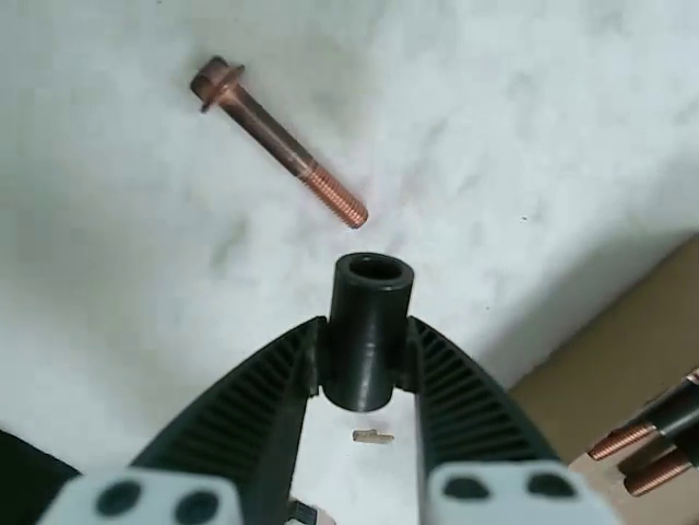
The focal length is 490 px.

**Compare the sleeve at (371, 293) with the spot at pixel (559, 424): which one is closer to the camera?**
The sleeve at (371, 293)

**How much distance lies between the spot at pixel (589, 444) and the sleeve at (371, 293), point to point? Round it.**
11 centimetres

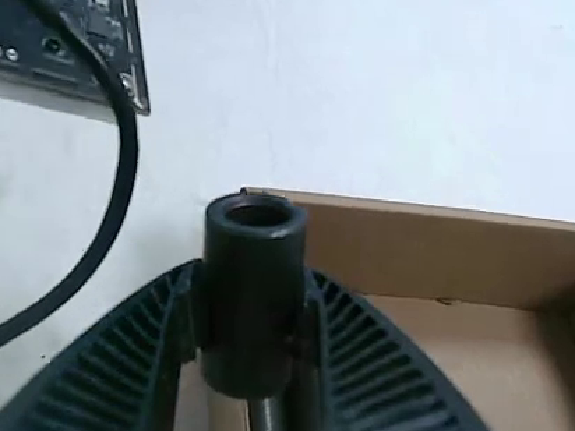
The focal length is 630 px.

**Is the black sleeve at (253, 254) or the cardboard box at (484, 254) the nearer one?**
The black sleeve

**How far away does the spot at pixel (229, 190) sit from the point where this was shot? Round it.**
27 centimetres

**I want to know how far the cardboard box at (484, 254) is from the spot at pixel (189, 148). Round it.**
13 centimetres

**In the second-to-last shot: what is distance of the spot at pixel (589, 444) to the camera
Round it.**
17 centimetres

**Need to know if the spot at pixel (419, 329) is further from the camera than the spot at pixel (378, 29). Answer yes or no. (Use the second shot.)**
No

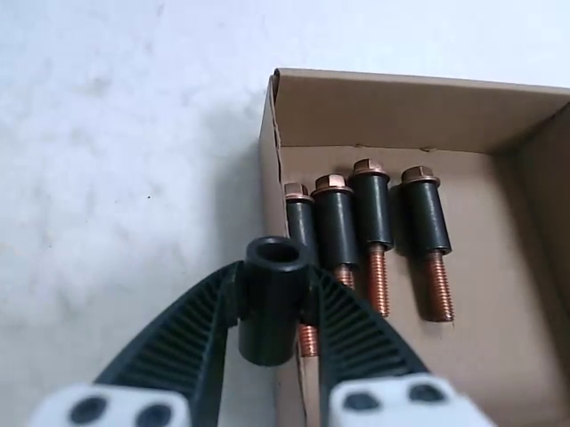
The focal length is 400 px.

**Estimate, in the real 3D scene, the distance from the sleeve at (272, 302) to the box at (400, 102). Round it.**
12 centimetres

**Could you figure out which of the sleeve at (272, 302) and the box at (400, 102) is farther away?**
The box

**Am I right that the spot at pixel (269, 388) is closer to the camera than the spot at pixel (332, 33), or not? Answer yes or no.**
Yes

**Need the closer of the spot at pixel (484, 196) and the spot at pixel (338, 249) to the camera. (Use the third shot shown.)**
The spot at pixel (338, 249)

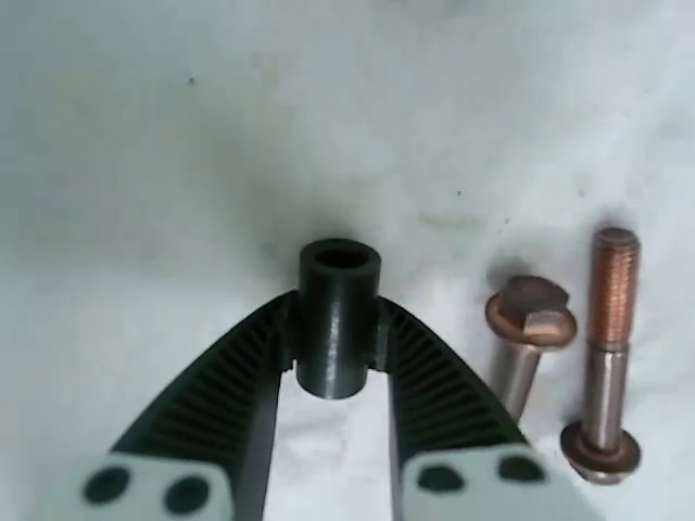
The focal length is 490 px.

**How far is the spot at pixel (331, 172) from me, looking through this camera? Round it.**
13 centimetres

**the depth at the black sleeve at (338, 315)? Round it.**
12 centimetres

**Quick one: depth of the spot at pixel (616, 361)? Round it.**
14 centimetres

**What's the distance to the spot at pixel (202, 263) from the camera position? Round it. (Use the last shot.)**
14 centimetres

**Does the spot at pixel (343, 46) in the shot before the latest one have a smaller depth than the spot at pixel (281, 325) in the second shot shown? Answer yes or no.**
No

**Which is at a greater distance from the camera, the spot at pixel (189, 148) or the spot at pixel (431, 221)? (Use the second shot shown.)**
The spot at pixel (189, 148)

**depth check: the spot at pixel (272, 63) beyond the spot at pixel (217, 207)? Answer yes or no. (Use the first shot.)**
No

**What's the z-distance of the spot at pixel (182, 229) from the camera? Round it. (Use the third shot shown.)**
19 centimetres

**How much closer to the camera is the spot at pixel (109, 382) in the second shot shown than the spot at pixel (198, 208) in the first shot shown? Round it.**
10 centimetres

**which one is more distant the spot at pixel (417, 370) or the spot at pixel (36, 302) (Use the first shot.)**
The spot at pixel (36, 302)

